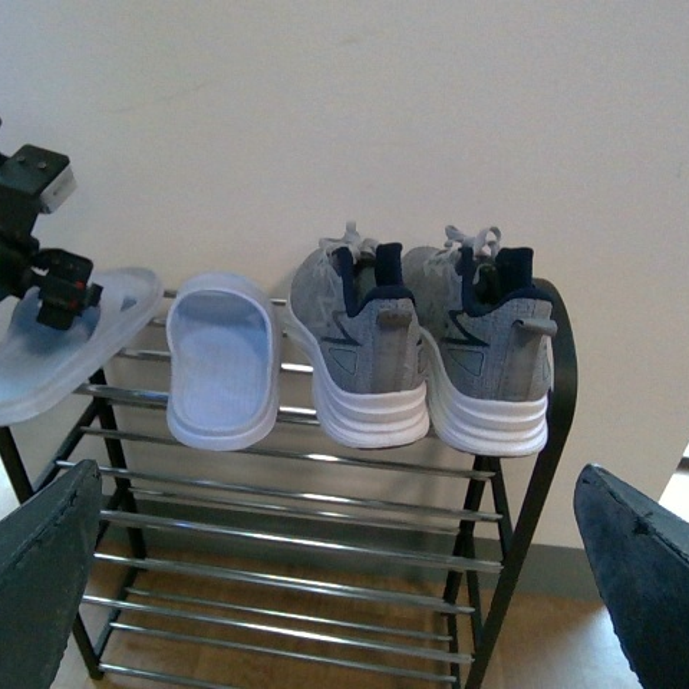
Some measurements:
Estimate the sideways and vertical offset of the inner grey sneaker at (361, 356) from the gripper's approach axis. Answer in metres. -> The sideways and vertical offset from the gripper's axis to the inner grey sneaker at (361, 356) is 0.037 metres right and 0.123 metres down.
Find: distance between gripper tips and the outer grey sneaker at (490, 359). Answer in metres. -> 0.284 metres away.
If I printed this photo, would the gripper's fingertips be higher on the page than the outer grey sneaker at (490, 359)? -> No.
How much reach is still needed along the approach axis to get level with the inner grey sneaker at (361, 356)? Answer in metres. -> Around 0.251 metres forward.
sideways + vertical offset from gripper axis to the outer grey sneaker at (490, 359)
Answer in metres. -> The gripper should go 0.116 metres right and 0.114 metres down.
